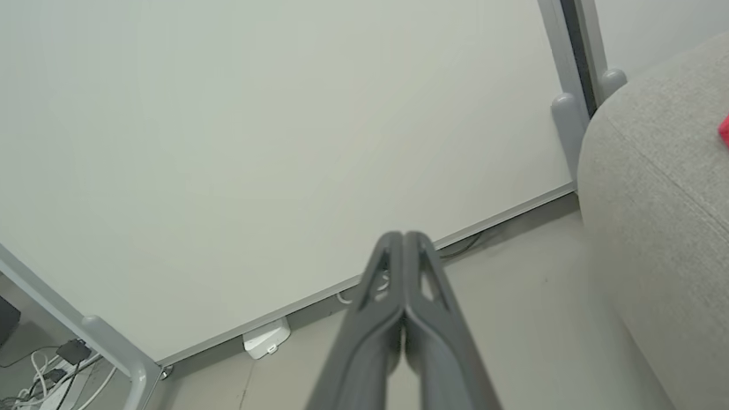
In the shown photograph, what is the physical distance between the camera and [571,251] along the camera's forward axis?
0.71 m

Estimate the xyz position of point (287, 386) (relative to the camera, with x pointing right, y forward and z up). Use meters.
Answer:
(-0.141, 0.798, -0.335)

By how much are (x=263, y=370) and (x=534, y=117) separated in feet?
2.28

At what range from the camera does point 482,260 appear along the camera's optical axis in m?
0.81

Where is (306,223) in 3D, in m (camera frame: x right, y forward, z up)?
(-0.101, 0.767, -0.032)

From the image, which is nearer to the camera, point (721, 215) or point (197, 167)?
point (721, 215)

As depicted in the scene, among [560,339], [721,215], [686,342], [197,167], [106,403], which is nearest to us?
[721,215]

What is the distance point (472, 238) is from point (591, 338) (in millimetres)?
339

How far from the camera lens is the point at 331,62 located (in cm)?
63.1

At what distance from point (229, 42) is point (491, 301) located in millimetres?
566

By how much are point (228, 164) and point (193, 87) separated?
0.407 ft

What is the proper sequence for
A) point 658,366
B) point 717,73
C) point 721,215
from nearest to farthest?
point 721,215 → point 717,73 → point 658,366

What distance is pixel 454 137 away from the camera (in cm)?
69.0

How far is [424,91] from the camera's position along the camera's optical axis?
0.65 meters

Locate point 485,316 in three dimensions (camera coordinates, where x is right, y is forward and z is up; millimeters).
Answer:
(200, 697, -185)

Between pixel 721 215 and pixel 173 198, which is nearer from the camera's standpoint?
pixel 721 215

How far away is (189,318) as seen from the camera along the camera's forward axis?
2.876 feet

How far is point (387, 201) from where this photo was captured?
74.6 centimetres

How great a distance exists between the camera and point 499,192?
74.2cm

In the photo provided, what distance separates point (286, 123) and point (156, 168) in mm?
223

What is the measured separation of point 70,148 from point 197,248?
0.24 metres

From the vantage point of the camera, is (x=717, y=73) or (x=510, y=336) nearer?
(x=717, y=73)

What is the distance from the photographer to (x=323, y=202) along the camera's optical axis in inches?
29.39
